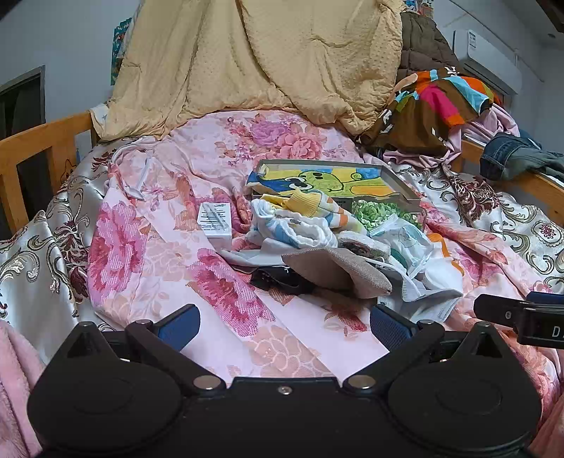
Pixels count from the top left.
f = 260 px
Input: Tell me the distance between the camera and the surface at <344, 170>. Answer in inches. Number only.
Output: 28.1
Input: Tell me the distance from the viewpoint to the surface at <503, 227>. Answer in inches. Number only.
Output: 16.7
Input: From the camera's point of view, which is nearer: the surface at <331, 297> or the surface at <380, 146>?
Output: surface at <331, 297>
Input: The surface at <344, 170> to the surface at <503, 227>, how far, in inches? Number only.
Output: 17.8
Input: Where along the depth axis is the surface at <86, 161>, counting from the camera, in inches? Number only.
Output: 19.4
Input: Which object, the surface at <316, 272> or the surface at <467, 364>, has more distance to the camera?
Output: surface at <316, 272>
